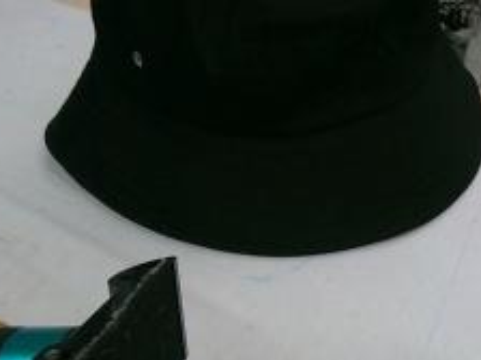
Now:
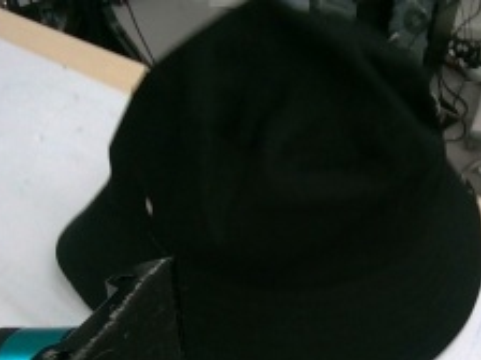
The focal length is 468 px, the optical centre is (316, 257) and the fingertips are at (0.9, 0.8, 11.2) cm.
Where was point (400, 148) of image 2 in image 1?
out of view
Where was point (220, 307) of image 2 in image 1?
[219, 165]
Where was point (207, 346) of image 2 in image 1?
[208, 207]
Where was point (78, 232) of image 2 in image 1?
[66, 111]
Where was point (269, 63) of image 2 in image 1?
out of view
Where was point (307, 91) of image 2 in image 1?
out of view
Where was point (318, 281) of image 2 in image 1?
[319, 126]
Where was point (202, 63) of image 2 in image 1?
out of view
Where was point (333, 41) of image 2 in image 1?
out of view
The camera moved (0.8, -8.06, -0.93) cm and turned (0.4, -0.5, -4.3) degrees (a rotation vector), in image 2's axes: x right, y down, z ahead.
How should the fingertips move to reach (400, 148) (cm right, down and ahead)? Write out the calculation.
Same point in image 1: out of view, so can't triangulate
Depth ≈ 22.8 cm
Right of the camera = (x - centre x) · depth / focal length = (400 - 316) · 22.8 / 468 = 4.1 cm
Down from the camera = (y - centre y) · depth / focal length = (148 - 257) · 22.8 / 468 = -5.3 cm
From the fingertips = (right, down, depth) - fingertips = (4.1, -5.3, 22.8) - (0.9, 0.8, 11.2) = (3.2, -6.1, 11.6) cm
If I closed now, would that point be between the fingertips? no
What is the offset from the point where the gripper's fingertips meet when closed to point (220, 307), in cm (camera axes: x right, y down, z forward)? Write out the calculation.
Same point in image 1: (219, 165)
Lens distortion: small
With the camera's turn undone = (219, 165) rotated by (-0.4, 0.5, 4.3) degrees = (230, 162)
Parallax in y = 162 - 307 = -145 px
Pixels from centre = 162 - 257 = -95 px
Depth = (focal length · move down - pixels from centre · move ahead) / parallax = (468 · (-8.06) - (-95) · (-0.93)) / (-145) = (-3772.08 - 88.35) / (-145) = -3860.43 / (-145) = 26.6 cm
Right of the camera = (x - centre x) · depth / focal length = (220 - 316) · 26.6 / 468 = -5.5 cm
Down from the camera = (y - centre y) · depth / focal length = (307 - 257) · 26.6 / 468 = 2.8 cm
From the fingertips = (right, down, depth) - fingertips = (-5.5, 2.8, 26.6) - (0.9, 0.8, 11.2) = (-6.4, 2.0, 15.4) cm
If I closed now, would that point be between the fingertips? no
